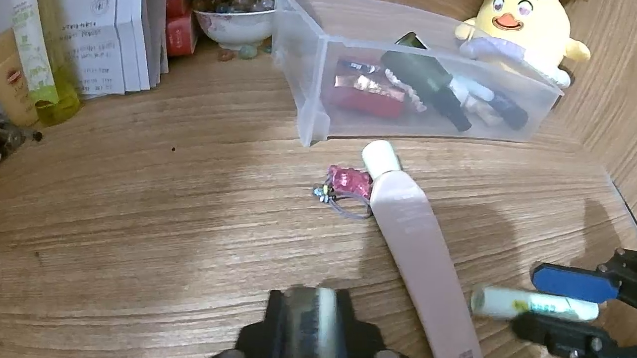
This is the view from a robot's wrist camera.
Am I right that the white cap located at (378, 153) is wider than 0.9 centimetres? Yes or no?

Yes

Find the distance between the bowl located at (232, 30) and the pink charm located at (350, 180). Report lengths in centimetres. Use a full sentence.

The actual distance between the bowl located at (232, 30) and the pink charm located at (350, 180) is close to 21.2 centimetres.

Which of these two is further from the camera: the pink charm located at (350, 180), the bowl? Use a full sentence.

Of the pink charm located at (350, 180) and the bowl, the more remote from the camera is the bowl.

